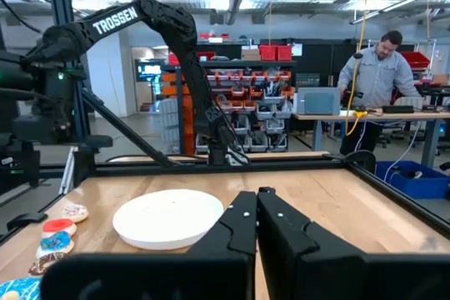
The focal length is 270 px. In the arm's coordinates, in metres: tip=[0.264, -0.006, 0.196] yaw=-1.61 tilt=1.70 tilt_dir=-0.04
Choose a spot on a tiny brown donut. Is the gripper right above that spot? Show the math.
Tiny brown donut: pixel (39, 263)
Going straight down, the gripper lands: below the image
Error right in the image ≈ -0.271 m
Error up in the image ≈ 0.214 m
Image right, in the arm's axes = (cos(yaw), sin(yaw)) = (cos(-1.61), sin(-1.61)) = (-0.039, -0.999)
Image up, in the arm's axes = (-sin(yaw), cos(yaw)) = (0.999, -0.039)
Move = error right × image right + error up × image up = -0.271 × (-0.039, -0.999) + 0.214 × (0.999, -0.039) = (0.224, 0.262) m
Target = tip + move = (0.264, -0.006) + (0.224, 0.262) = (0.488, 0.256) m
Length of the move = √(0.224² + 0.262²) = 0.345 m
Lined up (within 0.02 m)? 0.345 ≥ 0.02, so no
